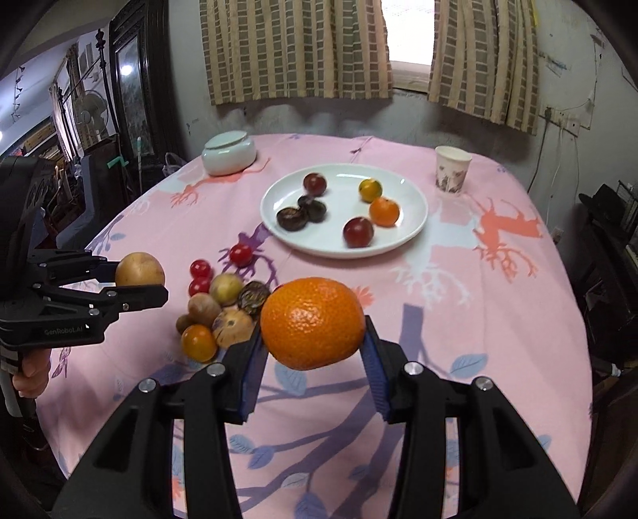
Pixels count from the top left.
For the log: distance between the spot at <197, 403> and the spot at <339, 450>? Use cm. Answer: 16.2 centimeters
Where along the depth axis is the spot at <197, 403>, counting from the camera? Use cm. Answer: 5.6 centimeters
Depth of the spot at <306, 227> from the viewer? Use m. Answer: 0.358 meters
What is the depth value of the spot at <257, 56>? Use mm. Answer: 836 millimeters
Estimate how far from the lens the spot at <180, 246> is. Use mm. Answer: 357 millimeters
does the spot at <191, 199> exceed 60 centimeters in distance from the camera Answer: no
